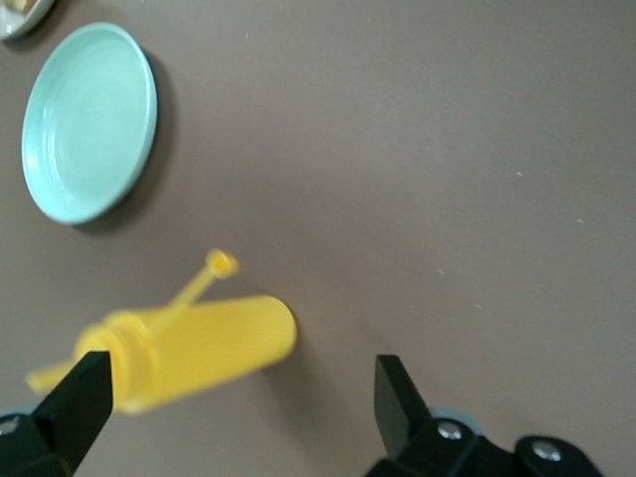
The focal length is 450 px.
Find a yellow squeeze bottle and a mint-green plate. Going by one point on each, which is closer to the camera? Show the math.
Yellow squeeze bottle: pixel (176, 349), depth ≈ 21.6 cm
Mint-green plate: pixel (92, 110), depth ≈ 46.4 cm
Compare the depths: 21.6 < 46.4
Closer to the camera: yellow squeeze bottle
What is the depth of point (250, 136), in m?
0.363
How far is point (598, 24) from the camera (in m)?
0.248
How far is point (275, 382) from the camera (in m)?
0.325
